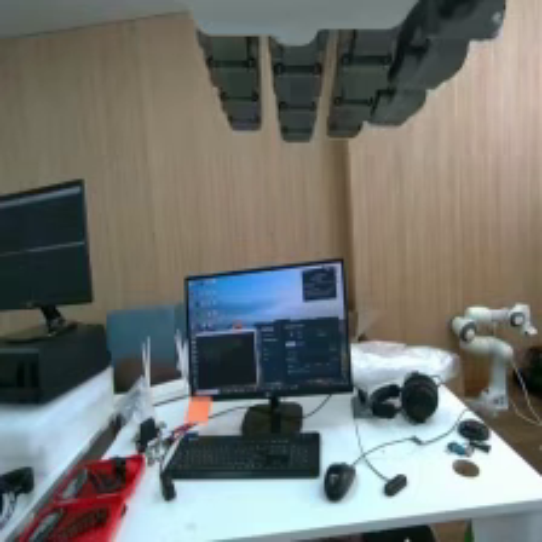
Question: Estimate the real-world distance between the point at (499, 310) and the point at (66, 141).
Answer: 375 centimeters

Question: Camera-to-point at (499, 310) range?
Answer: 257 centimeters

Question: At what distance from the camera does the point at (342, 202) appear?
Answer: 286 centimeters

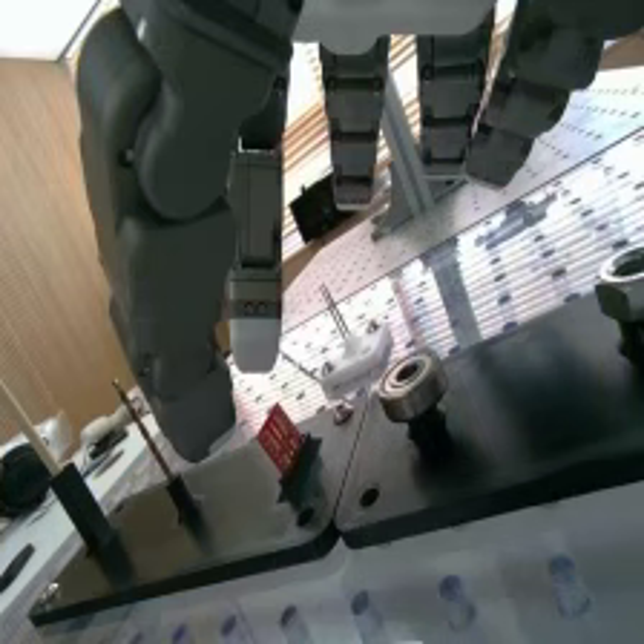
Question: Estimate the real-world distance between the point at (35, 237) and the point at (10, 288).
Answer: 38 centimeters

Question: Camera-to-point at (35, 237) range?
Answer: 267 centimeters

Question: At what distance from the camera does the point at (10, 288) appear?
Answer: 241 centimeters

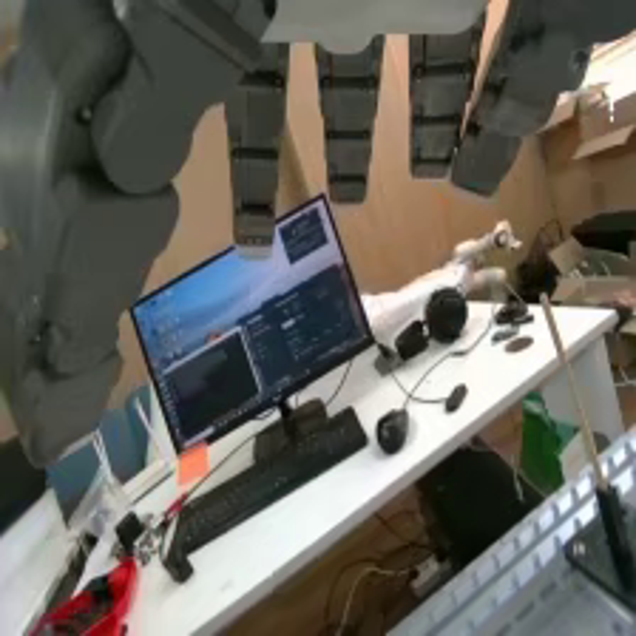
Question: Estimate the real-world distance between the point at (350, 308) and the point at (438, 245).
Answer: 203 centimeters

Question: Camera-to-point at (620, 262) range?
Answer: 217 centimeters

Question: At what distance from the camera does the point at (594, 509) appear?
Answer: 37 centimeters

